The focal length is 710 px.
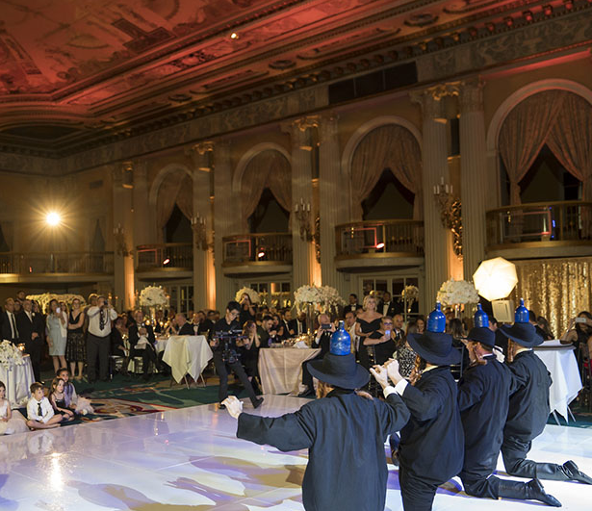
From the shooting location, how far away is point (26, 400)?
896 centimetres

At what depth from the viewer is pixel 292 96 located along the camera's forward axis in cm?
1829

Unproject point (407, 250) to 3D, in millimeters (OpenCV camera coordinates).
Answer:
(2543, -106, 16401)

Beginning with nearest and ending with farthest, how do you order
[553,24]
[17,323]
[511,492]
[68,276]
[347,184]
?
[511,492], [17,323], [553,24], [347,184], [68,276]

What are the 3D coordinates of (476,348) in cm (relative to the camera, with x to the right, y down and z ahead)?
(124, 64, 495)

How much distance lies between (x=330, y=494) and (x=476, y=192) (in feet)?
40.6

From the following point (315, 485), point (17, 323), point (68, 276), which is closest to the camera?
point (315, 485)

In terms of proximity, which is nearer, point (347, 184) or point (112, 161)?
point (347, 184)

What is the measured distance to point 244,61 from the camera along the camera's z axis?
17386mm

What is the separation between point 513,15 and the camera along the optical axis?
563 inches

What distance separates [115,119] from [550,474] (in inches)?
741

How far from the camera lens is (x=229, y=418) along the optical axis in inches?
343

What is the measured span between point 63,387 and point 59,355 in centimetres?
436

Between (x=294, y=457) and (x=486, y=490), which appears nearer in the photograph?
(x=486, y=490)

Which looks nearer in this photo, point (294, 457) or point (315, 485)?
point (315, 485)

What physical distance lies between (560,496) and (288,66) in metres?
14.1

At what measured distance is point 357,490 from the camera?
3526 mm

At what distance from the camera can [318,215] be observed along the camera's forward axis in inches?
700

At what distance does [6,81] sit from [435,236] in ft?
40.6

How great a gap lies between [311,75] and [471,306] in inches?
276

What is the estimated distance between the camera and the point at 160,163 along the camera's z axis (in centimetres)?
2188

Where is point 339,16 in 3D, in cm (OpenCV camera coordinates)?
(91, -503, 1523)

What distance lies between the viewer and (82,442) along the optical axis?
7.15 meters
